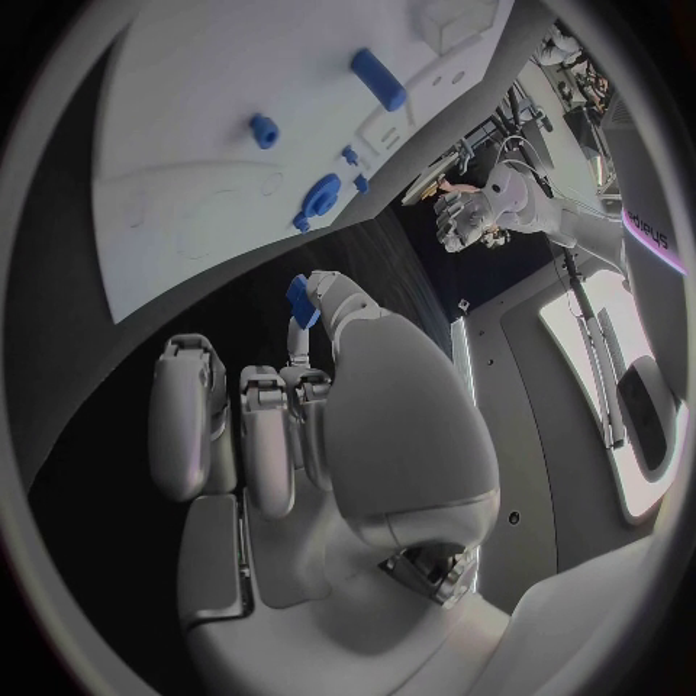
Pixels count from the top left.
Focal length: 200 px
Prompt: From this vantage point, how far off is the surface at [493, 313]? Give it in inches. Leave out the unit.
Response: 93.1

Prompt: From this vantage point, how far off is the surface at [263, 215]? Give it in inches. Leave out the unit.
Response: 7.0

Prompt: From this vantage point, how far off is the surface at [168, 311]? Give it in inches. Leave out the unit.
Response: 6.3

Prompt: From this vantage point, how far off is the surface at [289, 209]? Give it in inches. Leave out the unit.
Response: 8.4

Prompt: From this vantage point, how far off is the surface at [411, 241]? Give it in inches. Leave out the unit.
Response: 99.2

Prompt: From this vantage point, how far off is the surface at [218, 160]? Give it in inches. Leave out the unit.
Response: 2.9

